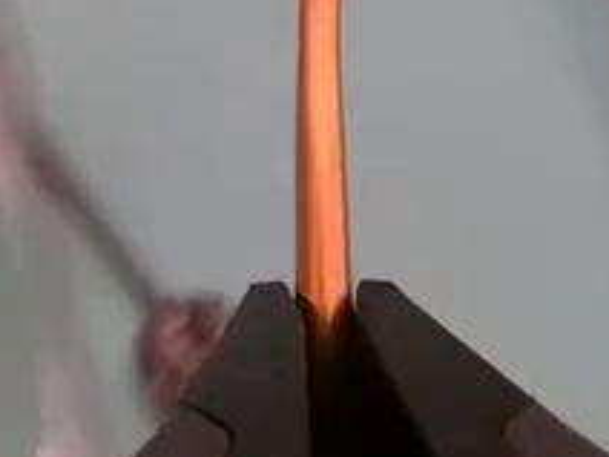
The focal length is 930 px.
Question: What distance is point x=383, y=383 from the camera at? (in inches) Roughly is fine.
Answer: It's about 3 inches away.

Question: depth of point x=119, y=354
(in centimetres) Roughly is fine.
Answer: Looks like 29 centimetres.

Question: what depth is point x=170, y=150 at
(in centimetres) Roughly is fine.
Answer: About 30 centimetres.

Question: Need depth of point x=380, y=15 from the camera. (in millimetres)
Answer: Looks like 321 millimetres.

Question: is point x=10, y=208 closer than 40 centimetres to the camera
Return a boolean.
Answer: true

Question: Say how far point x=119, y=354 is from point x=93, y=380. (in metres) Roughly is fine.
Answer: That's roughly 0.01 metres.

